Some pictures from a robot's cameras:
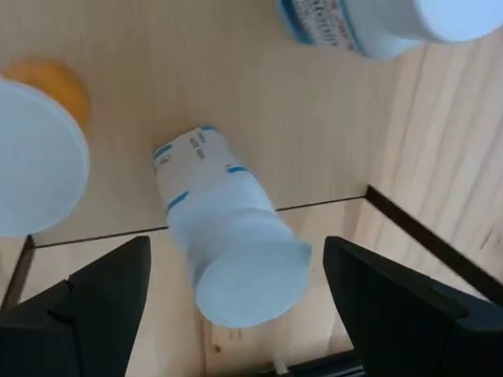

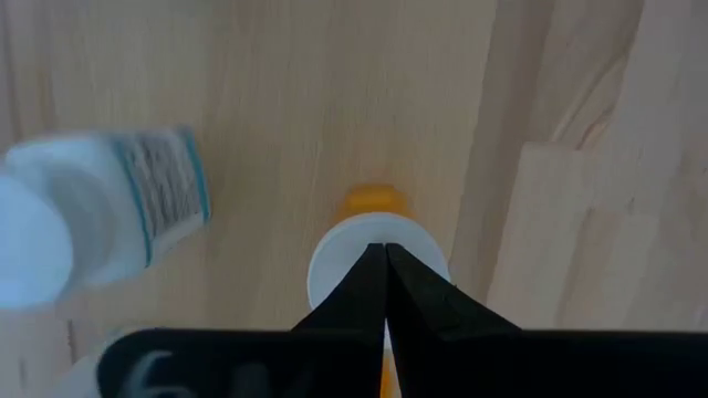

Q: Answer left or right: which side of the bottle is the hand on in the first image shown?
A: left
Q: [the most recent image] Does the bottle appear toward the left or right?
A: left
